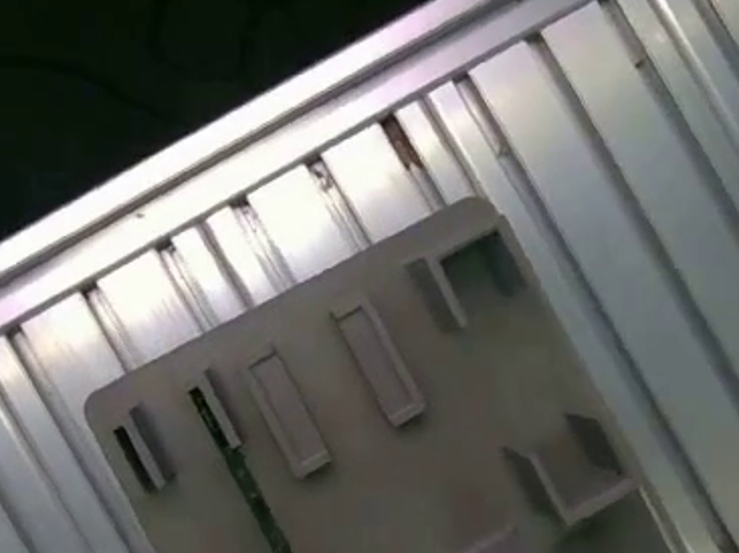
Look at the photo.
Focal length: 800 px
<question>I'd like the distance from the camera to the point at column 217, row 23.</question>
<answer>About 121.1 cm</answer>
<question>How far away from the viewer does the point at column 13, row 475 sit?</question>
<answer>About 34.9 cm</answer>
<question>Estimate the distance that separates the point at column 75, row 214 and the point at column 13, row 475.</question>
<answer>About 12.4 cm</answer>
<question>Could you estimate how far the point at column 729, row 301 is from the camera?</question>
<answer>About 39.2 cm</answer>
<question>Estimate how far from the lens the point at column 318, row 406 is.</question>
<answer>About 35.7 cm</answer>
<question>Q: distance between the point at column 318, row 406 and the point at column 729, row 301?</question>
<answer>About 20.1 cm</answer>
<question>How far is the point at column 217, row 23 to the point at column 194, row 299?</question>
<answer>About 94.3 cm</answer>
